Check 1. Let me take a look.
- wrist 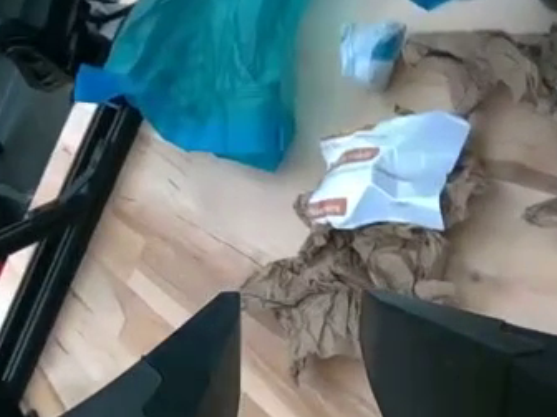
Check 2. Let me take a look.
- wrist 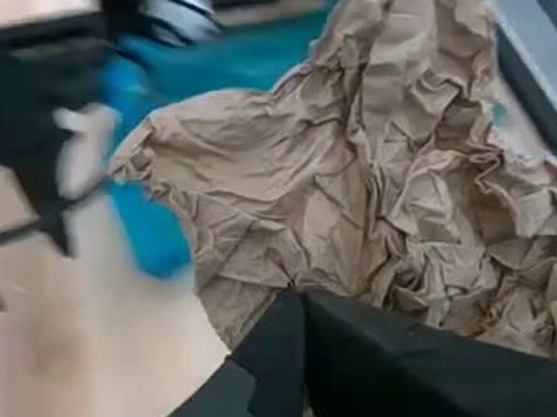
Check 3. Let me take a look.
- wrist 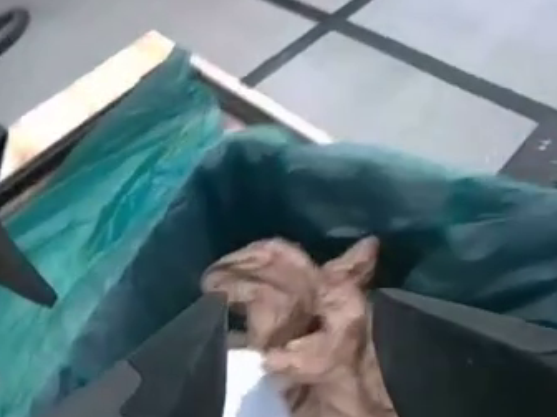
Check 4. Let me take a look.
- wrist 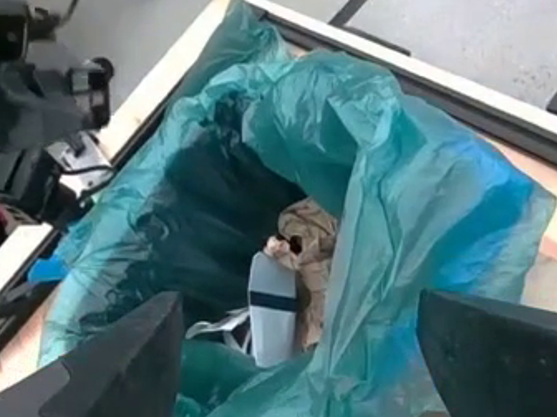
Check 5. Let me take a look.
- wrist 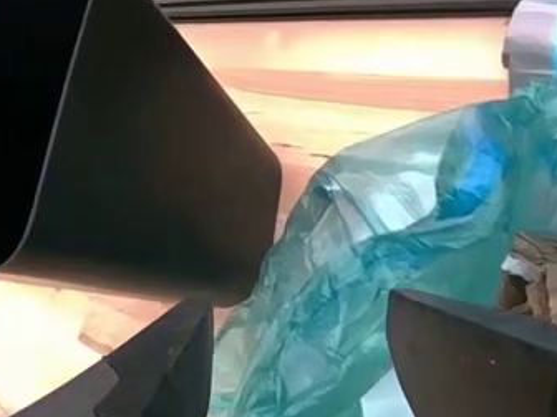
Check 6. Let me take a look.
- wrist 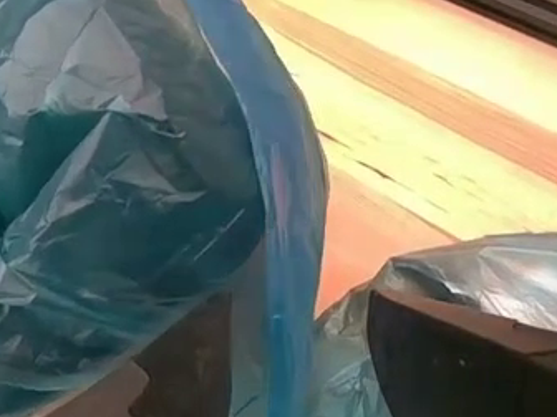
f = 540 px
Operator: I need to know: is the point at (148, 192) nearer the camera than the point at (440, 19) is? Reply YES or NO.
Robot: YES
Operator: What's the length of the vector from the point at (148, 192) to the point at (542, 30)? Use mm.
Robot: 322 millimeters
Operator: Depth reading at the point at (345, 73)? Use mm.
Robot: 377 millimeters
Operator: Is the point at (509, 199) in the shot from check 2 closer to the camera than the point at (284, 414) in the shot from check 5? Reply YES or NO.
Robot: YES
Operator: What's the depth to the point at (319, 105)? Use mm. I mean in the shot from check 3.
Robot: 1770 millimeters
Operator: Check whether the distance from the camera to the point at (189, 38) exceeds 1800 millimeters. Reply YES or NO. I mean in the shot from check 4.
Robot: NO
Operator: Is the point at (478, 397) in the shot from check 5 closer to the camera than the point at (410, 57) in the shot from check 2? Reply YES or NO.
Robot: YES
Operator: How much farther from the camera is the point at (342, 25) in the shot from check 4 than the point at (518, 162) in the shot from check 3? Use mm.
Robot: 1119 millimeters
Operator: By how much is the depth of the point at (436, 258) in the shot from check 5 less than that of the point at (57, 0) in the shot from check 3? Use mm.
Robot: 2377 millimeters
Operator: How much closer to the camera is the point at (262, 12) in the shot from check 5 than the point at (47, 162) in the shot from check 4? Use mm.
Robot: 108 millimeters
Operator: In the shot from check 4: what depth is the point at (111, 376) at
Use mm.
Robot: 66 millimeters
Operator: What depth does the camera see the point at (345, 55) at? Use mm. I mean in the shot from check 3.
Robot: 1902 millimeters
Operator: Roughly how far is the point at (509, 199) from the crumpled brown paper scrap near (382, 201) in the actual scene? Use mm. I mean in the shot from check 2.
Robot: 29 millimeters
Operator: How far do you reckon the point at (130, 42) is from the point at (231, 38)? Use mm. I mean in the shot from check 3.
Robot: 461 millimeters
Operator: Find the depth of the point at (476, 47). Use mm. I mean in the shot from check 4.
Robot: 1538 millimeters
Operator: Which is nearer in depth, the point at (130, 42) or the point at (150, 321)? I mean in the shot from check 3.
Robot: the point at (150, 321)
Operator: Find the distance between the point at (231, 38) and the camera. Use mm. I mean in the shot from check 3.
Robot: 2094 millimeters
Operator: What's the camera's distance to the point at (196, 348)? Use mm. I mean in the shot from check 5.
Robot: 84 millimeters
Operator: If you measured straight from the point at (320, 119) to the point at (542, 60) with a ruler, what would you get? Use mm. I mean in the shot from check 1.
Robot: 149 millimeters
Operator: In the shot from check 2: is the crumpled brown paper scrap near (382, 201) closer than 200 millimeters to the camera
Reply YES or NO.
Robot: YES
